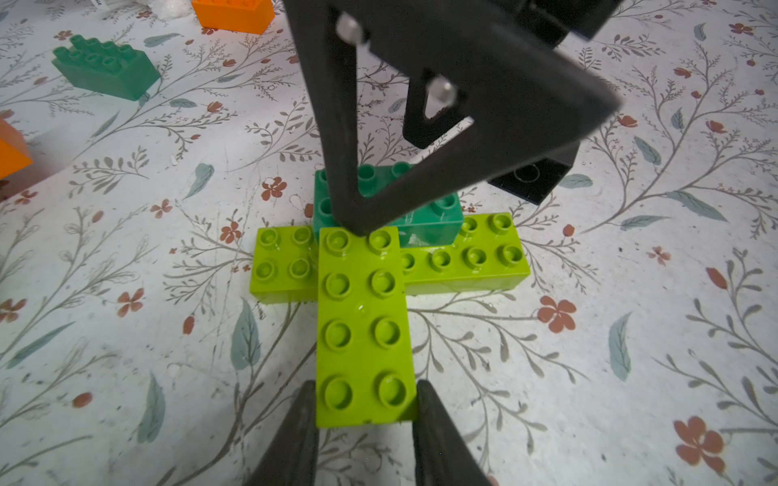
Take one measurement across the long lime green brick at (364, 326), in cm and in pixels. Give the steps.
Actual size ~ 3.1 cm
Opposite edges: (318, 327), (408, 326)
Size in pixels = sqrt((408 - 318)**2 + (327 - 326)**2) = 90 px
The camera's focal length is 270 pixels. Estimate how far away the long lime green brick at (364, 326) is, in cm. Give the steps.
Depth = focal length * actual size / size in pixels = 270 * 3.1 / 90 = 9.3 cm
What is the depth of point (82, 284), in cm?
14.1
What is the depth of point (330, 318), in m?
0.095
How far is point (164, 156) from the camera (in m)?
0.181
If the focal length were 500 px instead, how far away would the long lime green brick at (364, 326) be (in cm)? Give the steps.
Depth = focal length * actual size / size in pixels = 500 * 3.1 / 90 = 17.2 cm
